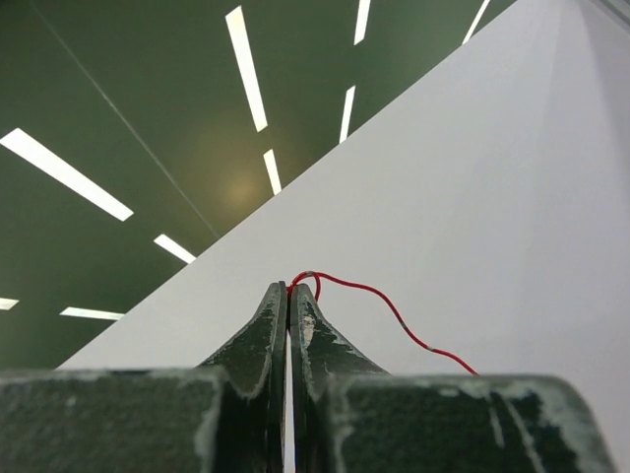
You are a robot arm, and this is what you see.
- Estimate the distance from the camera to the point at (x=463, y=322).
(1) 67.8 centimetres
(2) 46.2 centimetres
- 1
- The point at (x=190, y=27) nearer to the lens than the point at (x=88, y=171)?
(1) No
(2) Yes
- 2
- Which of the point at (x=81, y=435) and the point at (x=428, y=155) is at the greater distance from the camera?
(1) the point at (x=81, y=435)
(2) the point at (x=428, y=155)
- 2
